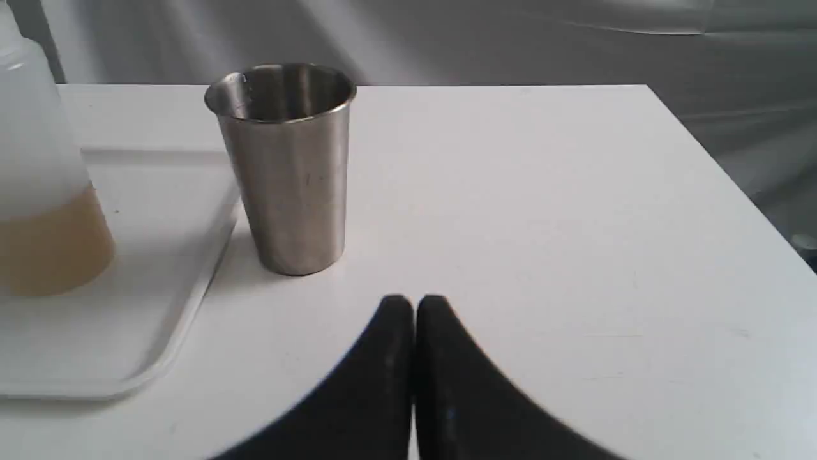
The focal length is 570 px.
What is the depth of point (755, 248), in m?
0.424
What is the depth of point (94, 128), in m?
0.547
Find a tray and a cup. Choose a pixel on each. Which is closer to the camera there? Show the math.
Tray: at (92, 339), depth ≈ 32.8 cm
Cup: at (279, 104), depth ≈ 37.6 cm
Depths: 32.8 < 37.6
Closer to the camera: tray
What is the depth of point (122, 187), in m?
0.462
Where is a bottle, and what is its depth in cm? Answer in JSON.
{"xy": [55, 234], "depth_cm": 34.1}
